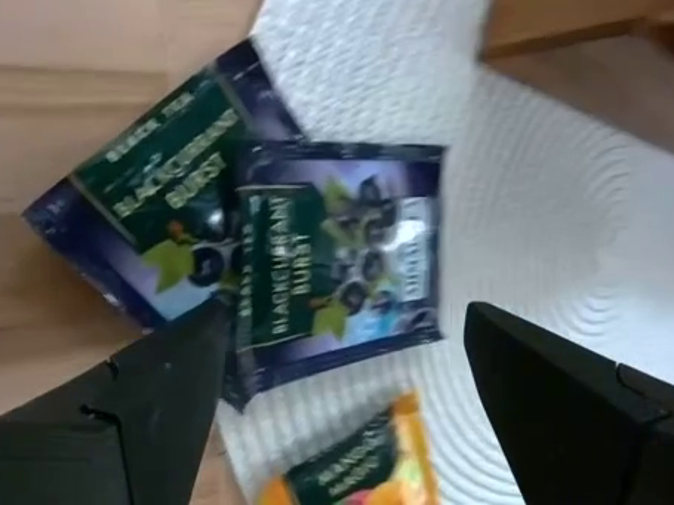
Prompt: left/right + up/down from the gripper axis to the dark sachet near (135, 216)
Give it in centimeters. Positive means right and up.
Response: (-5.1, 2.3)

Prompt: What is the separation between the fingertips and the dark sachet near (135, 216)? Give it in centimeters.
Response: 5.7

